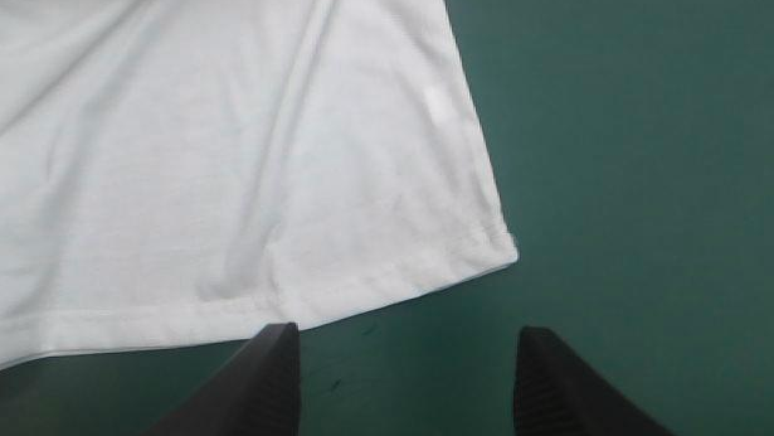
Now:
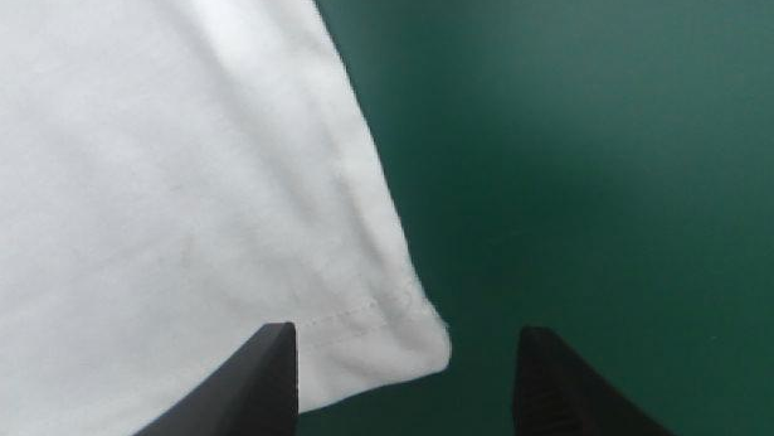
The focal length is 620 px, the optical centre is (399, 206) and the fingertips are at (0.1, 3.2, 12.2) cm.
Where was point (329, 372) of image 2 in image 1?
[458, 265]
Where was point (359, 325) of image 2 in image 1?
[475, 241]
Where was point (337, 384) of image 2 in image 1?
[462, 272]
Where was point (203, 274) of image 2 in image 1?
[402, 214]
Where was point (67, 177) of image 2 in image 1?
[353, 164]
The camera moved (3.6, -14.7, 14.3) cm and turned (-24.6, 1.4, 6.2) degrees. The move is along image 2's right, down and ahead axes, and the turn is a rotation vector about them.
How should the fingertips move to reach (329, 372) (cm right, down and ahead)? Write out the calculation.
Match in image 1: (458, 265)
Lens distortion: small
Without the rotation = (458, 265) rotated by (24.6, -1.4, -6.2) degrees = (437, -15)
Parallax in y = -15 - 372 = -387 px
Pixels from centre = -15 - 206 = -221 px
Depth = (focal length * move down - pixels from centre * move ahead) / parallax = (620 * (-14.7) - (-221) * 14.3) / (-387) = (-9114 - (-3160.3)) / (-387) = -5953.7 / (-387) = 15.4 cm
Right of the camera = (x - centre x) * depth / focal length = (329 - 399) * 15.4 / 620 = -1.7 cm
Down from the camera = (y - centre y) * depth / focal length = (372 - 206) * 15.4 / 620 = 4.1 cm
Offset = (right, down, depth) - fingertips = (-1.7, 4.1, 15.4) - (0.1, 3.2, 12.2) = (-1.8, 0.9, 3.2) cm
Between the fingers? no
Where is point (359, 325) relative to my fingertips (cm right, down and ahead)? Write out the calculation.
Match in image 1: (475, 241)
Lens distortion: small
Without the rotation = (475, 241) rotated by (24.6, -1.4, -6.2) degrees = (453, -44)
Parallax in y = -44 - 325 = -369 px
Pixels from centre = -44 - 206 = -250 px
Depth = (focal length * move down - pixels from centre * move ahead) / parallax = (620 * (-14.7) - (-250) * 14.3) / (-369) = (-9114 - (-3575)) / (-369) = -5539 / (-369) = 15.0 cm
Right of the camera = (x - centre x) * depth / focal length = (359 - 399) * 15.0 / 620 = -1.0 cm
Down from the camera = (y - centre y) * depth / focal length = (325 - 206) * 15.0 / 620 = 2.9 cm
Offset = (right, down, depth) - fingertips = (-1.0, 2.9, 15.0) - (0.1, 3.2, 12.2) = (-1.1, -0.3, 2.8) cm
Between the fingers? no
